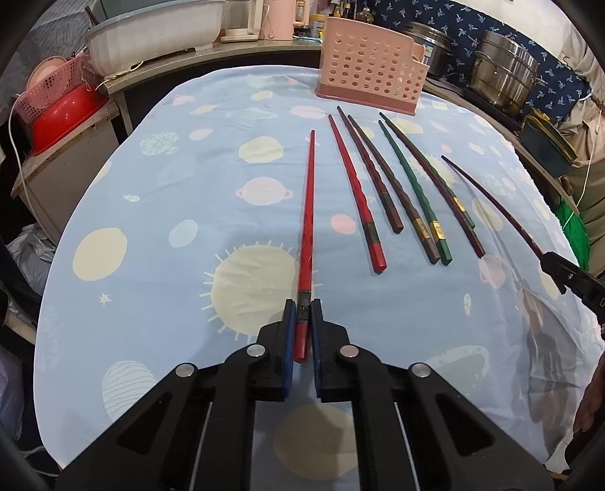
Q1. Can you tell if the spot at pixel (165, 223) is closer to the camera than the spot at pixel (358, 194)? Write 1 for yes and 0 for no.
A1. 1

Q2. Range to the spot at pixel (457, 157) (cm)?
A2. 26.8 cm

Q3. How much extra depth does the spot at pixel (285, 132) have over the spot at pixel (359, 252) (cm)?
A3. 8.6 cm

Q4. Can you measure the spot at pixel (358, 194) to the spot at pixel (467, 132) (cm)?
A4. 36.3 cm

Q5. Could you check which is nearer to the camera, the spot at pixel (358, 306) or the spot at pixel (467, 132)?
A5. the spot at pixel (358, 306)

